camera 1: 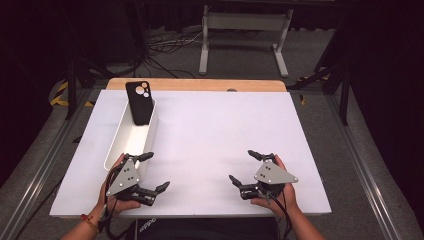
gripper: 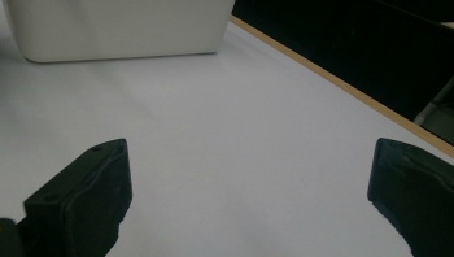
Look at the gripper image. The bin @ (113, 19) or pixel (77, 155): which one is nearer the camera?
pixel (77, 155)
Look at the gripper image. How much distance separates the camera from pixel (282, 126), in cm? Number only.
33
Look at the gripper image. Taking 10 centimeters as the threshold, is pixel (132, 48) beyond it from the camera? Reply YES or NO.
YES.
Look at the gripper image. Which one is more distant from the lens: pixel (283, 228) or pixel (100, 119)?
pixel (100, 119)
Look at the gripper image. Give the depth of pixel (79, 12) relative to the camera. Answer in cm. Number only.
29
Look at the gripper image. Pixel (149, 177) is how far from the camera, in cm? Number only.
22
